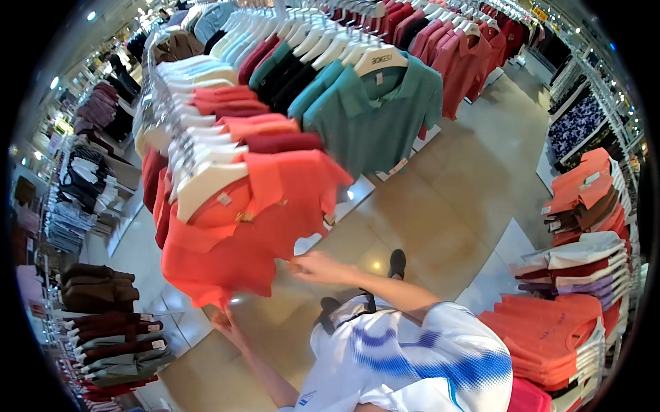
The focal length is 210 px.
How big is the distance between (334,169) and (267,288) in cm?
55.4

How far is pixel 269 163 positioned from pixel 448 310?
0.393 metres

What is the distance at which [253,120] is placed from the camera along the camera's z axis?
1.203 feet

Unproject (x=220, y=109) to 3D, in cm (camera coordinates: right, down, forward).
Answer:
(-25.3, -22.3, 38.2)

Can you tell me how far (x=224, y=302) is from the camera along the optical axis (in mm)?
431

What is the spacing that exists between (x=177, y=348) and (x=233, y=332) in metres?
1.894

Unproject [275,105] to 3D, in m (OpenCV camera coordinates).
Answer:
(-0.130, -0.231, 0.415)

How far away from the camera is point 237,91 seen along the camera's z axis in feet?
1.395

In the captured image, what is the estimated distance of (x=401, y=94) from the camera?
444mm

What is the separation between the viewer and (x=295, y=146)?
364 millimetres

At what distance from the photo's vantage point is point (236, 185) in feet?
1.091

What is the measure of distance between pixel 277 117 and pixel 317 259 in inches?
12.39

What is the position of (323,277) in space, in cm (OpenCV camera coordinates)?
(-2.3, 15.1, 45.5)

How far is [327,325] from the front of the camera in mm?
542

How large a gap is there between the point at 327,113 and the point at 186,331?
6.849 feet

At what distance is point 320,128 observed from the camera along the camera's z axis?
16.95 inches

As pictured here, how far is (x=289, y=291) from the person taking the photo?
1337 millimetres

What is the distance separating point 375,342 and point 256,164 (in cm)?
36.7
